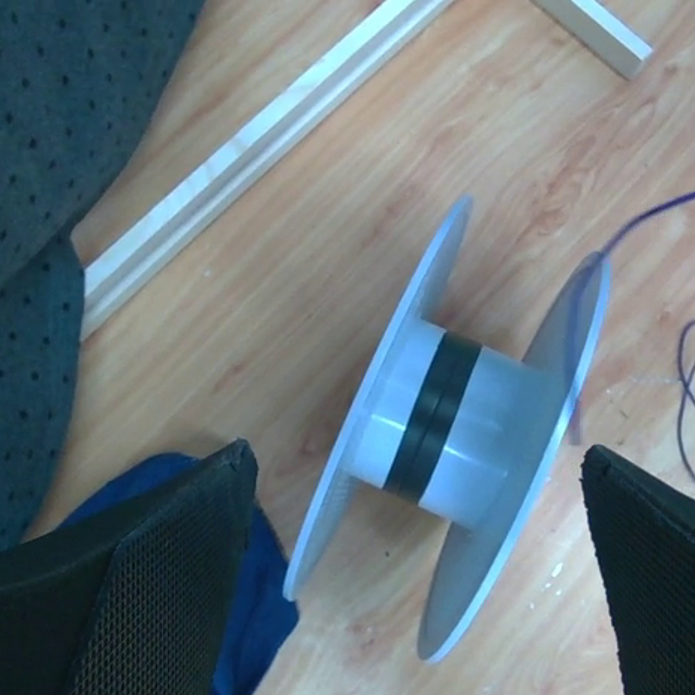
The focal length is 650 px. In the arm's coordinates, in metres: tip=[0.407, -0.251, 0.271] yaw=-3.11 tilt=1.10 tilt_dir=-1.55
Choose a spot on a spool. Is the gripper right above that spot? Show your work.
Spool: at (451, 433)
Spot straight below the gripper: (413, 477)
Error right in the image ~ 0.016 m
Error up in the image ~ 0.018 m
Image right, in the arm's axes = (cos(yaw), sin(yaw)) = (cos(-3.11), sin(-3.11)) = (-1.000, -0.032)
Image up, in the arm's axes = (-sin(yaw), cos(yaw)) = (0.032, -1.000)
Move = error right * image right + error up * image up = 0.016 * (-1.000, -0.032) + 0.018 * (0.032, -1.000) = (-0.015, -0.019) m
Target = tip + move = (0.407, -0.251) + (-0.015, -0.019) = (0.392, -0.270) m
Length of the move = sqrt((-0.015)**2 + (-0.019)**2) = 0.024 m
Lined up (within 0.02 m)? 0.024 >= 0.02, so no
